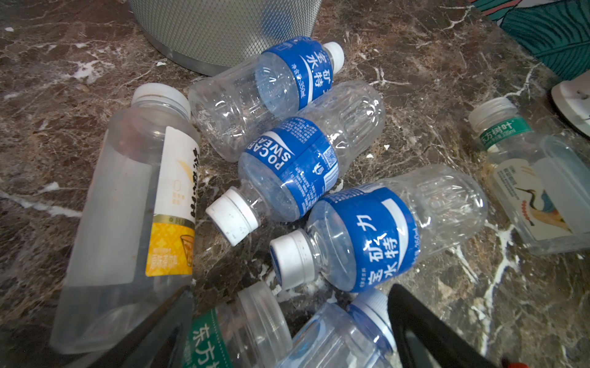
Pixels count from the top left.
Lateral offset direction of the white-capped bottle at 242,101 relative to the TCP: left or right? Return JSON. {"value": "left"}
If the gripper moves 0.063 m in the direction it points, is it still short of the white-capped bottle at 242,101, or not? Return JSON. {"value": true}
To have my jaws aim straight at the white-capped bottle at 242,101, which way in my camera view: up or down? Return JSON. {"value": "up"}
